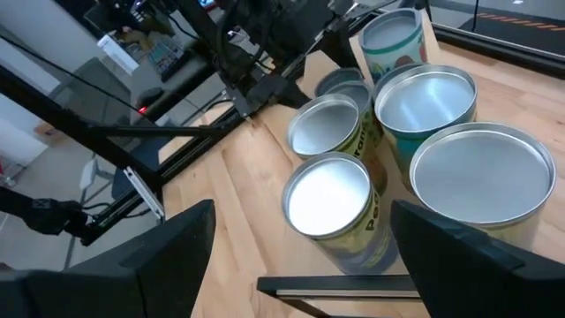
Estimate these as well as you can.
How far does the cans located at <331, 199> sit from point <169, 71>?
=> 106.1 cm
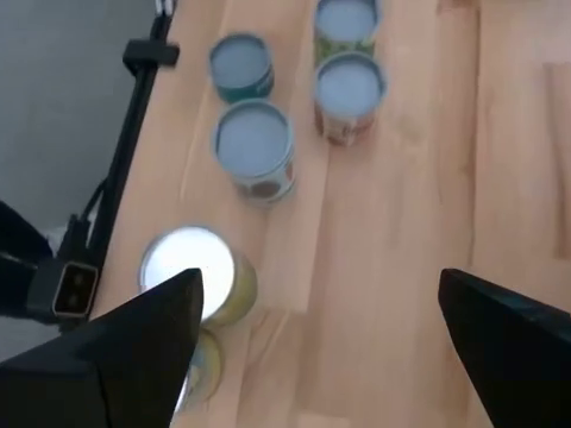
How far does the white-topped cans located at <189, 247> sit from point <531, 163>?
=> 31.7 cm
